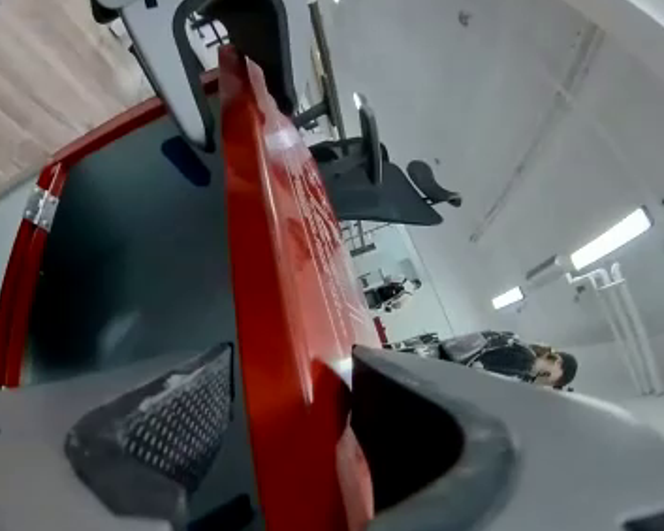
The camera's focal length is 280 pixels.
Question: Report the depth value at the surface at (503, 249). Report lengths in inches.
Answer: Approximately 195.3 in

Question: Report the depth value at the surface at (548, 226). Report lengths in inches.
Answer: Approximately 140.4 in

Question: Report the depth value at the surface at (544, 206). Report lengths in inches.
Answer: Approximately 137.2 in

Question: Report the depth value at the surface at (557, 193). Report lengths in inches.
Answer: Approximately 123.2 in

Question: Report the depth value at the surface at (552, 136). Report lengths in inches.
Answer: Approximately 108.9 in

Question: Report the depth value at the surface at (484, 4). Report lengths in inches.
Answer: Approximately 95.8 in

